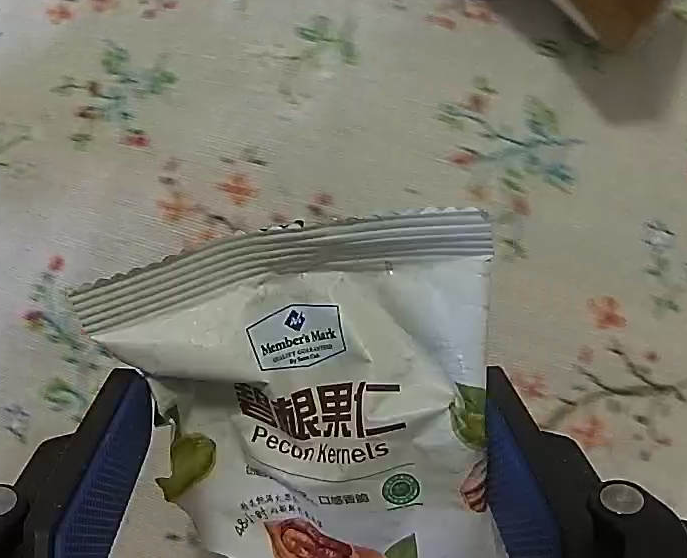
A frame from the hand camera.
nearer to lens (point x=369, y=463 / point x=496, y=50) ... point x=369, y=463
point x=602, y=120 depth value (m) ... 0.18
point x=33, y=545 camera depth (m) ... 0.07
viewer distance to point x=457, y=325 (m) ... 0.11
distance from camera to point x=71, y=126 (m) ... 0.18
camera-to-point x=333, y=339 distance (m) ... 0.11
